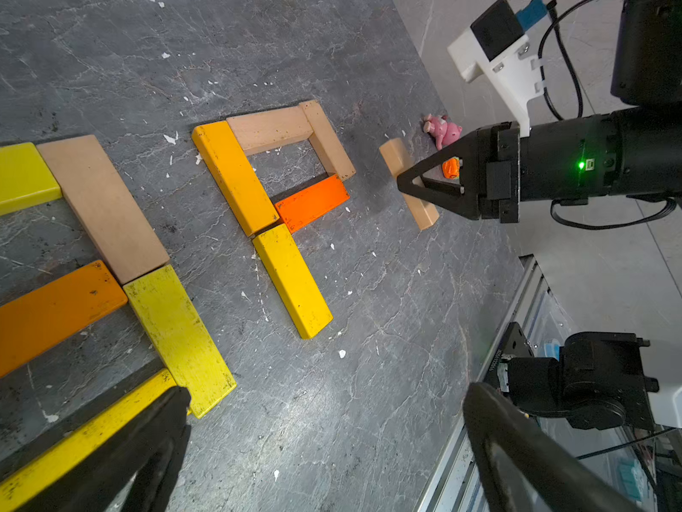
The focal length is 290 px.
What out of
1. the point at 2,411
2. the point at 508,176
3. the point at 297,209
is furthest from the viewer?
the point at 297,209

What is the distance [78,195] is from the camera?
0.161m

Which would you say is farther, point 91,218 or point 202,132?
point 202,132

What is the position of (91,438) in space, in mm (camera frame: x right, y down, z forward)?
(-127, 87, 143)

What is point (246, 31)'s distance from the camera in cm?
29.2

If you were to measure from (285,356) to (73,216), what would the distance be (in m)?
0.169

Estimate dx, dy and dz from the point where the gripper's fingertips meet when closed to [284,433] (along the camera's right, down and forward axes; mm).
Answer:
(-39, 77, 121)

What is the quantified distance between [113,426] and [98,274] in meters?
0.077

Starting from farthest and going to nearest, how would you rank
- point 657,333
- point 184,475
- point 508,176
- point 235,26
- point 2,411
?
point 657,333 > point 235,26 > point 508,176 > point 184,475 > point 2,411

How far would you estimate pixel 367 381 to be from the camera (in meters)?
0.279

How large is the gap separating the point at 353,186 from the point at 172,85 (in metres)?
0.197

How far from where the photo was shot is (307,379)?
0.241m

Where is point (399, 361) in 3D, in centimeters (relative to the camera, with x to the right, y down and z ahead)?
(6.1, 10.4, 31.1)

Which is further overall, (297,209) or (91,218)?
(297,209)

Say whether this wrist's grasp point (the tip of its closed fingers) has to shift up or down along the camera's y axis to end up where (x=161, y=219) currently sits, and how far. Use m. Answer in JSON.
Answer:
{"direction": "up", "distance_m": 0.072}

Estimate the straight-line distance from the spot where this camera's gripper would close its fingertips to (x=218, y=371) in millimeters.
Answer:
120

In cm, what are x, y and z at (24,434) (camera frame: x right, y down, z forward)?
(-15.8, 8.3, 13.8)

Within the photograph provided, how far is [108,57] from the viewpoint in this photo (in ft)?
0.663

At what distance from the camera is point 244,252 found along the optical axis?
23.3 centimetres

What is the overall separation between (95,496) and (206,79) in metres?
0.282

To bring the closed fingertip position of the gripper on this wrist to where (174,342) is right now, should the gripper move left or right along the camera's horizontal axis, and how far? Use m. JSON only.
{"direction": "left", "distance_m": 0.099}

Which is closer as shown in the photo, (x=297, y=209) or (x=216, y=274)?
(x=216, y=274)

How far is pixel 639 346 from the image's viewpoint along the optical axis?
31.9cm

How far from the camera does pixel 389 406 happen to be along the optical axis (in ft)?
0.943

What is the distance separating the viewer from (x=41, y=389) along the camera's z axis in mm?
145

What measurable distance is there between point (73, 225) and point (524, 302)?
24.67 inches

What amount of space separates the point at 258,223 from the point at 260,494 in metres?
0.180
